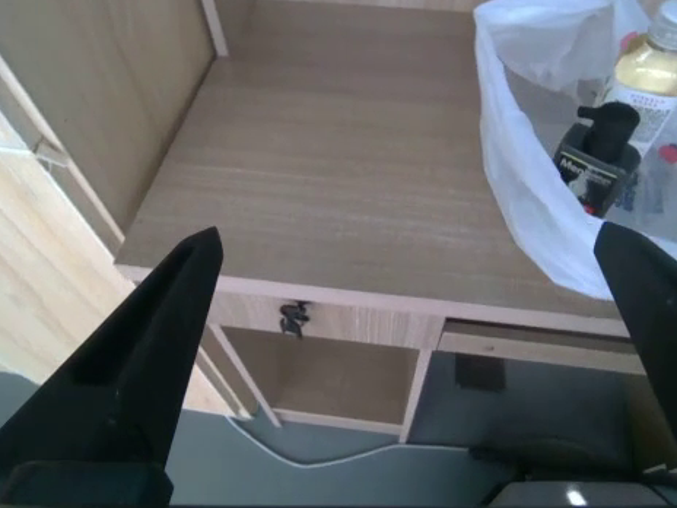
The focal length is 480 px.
### Tell me the distance from the camera to the surface at [102, 31]. (in centimeters) Tell me briefly.
I'd say 43.8 centimetres.

### Tell me the distance from the camera to the surface at [638, 310]. (in centimeters) Tell me briefly.
I'd say 10.8 centimetres.

### Tell me the distance from the camera to the surface at [419, 485]. (in centimeters) Tell me briefly.
I'd say 99.3 centimetres.

### Tell me the distance from the camera to the surface at [329, 374]. (in centimeters) Tell me briefly.
I'd say 100.6 centimetres.

### Tell me the distance from the camera to the surface at [226, 478]. (in centimeters) Tell me briefly.
I'd say 101.9 centimetres.

### Tell me the distance from the camera to the surface at [352, 99]. (in centimeters) Tell me briefly.
I'd say 58.8 centimetres.

### Distance of the surface at [228, 136] from the lens (centimeters)? Tell me briefly.
Looks like 55.5 centimetres.

### Give me the direct distance from the surface at [228, 136] to the surface at [419, 485]. (in centimeters) Tell me briefly.
81.1 centimetres

